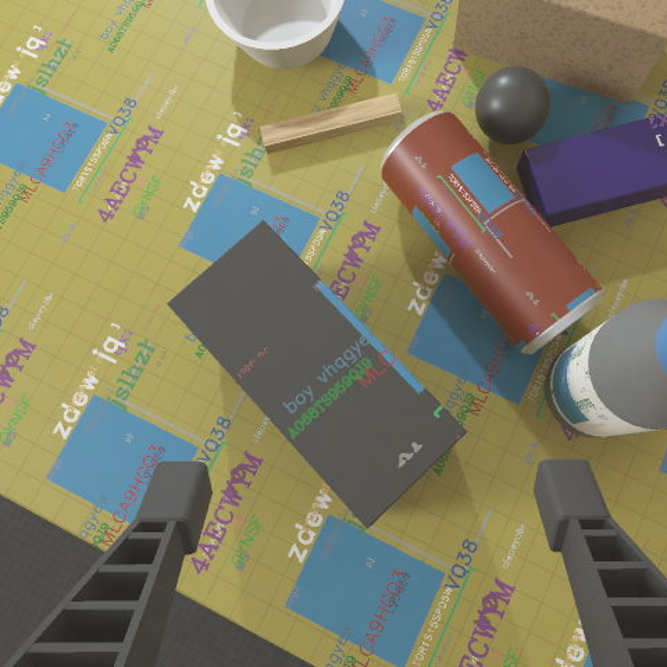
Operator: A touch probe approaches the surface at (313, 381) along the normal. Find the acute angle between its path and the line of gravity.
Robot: 0 deg.
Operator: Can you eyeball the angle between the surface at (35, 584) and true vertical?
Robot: 90 deg.
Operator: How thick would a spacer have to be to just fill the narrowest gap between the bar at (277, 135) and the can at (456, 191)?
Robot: 28 mm.
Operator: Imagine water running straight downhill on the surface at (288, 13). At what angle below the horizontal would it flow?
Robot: 0 deg.
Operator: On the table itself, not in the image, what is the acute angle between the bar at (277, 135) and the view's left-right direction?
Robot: 13 deg.
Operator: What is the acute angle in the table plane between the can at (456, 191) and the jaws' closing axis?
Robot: 54 deg.
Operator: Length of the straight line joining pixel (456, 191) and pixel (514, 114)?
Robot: 64 mm.
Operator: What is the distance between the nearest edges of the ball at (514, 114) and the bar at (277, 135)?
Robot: 44 mm.
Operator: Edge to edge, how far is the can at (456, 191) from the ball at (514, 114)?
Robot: 13 mm.
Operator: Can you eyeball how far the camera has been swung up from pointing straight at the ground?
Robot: 13 deg.
